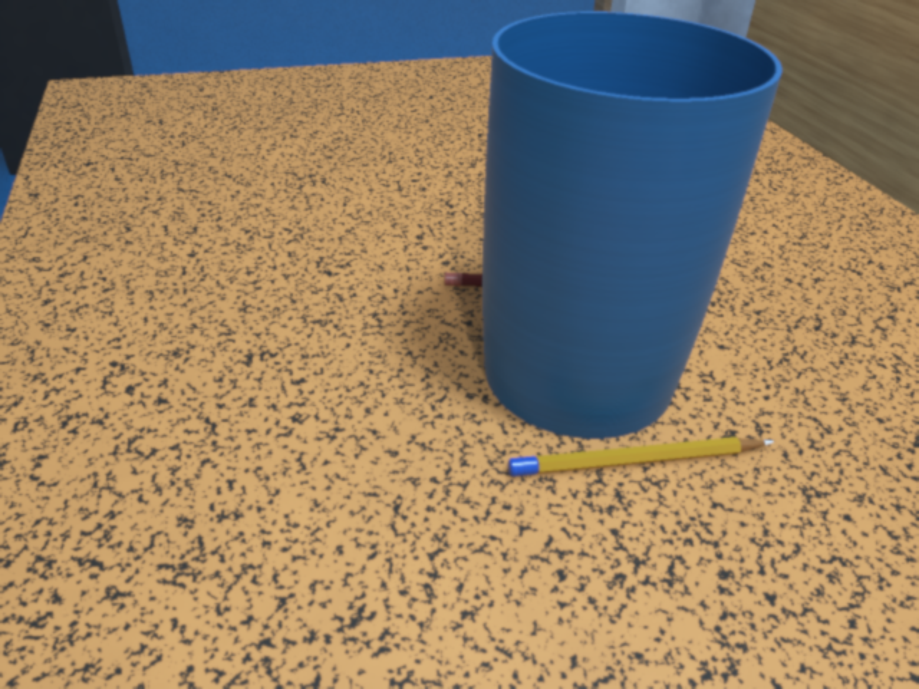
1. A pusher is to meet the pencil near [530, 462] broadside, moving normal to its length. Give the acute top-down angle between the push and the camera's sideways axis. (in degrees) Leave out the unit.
79
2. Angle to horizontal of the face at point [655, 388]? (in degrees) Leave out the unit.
85
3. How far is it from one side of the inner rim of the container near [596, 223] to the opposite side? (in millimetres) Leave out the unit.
123
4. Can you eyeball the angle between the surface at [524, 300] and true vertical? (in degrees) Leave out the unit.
2
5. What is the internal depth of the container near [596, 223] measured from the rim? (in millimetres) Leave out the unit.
187
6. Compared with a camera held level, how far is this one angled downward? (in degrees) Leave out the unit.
38
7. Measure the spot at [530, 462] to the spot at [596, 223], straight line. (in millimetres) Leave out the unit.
128
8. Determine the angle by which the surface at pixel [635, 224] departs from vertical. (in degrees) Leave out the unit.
1
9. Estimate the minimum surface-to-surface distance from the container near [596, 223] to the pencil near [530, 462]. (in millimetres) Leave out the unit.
13
